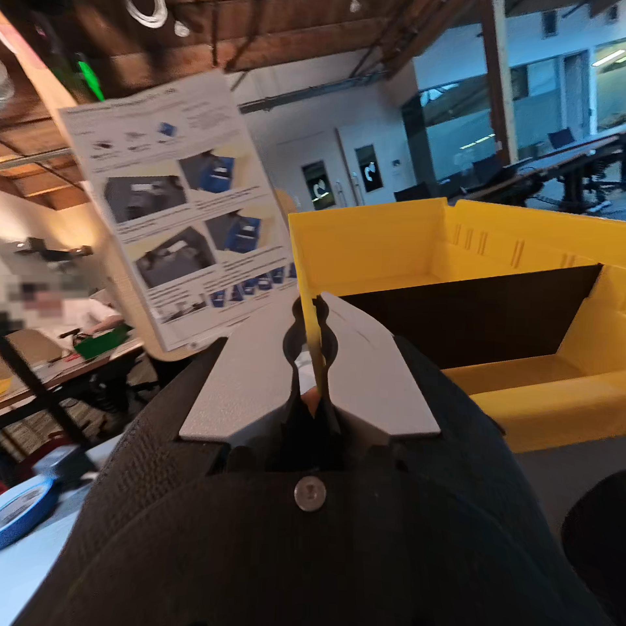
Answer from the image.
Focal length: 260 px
[INFO] sensor-to-yellow bin at (x=372, y=244) distance: 350 mm
[INFO] the black divider at (x=474, y=315) camera depth: 178 mm
[INFO] dist the black divider at (x=474, y=315) to the yellow bin at (x=372, y=244): 198 mm
[INFO] pixel (x=366, y=114) z-depth: 4828 mm
[INFO] pixel (x=310, y=408) or pixel (x=44, y=199) farther away: pixel (x=44, y=199)
[INFO] pixel (x=297, y=490)/pixel (x=505, y=212) closer to camera: pixel (x=297, y=490)
[INFO] more distant of pixel (x=121, y=310) / pixel (x=96, y=431): pixel (x=121, y=310)
